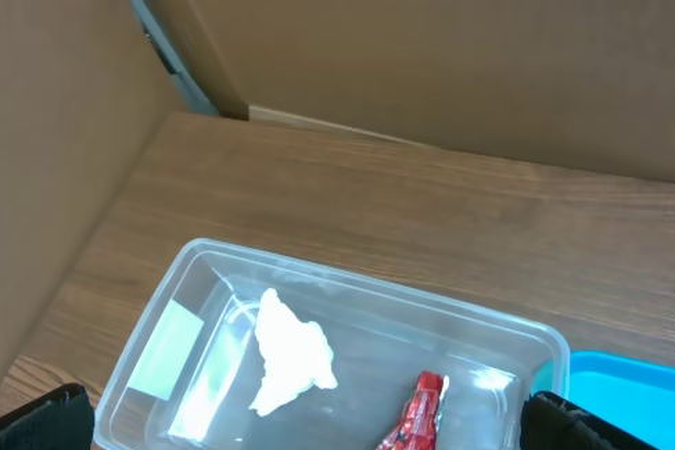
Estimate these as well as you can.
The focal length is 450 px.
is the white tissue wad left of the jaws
yes
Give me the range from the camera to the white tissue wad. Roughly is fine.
approximately 39 cm
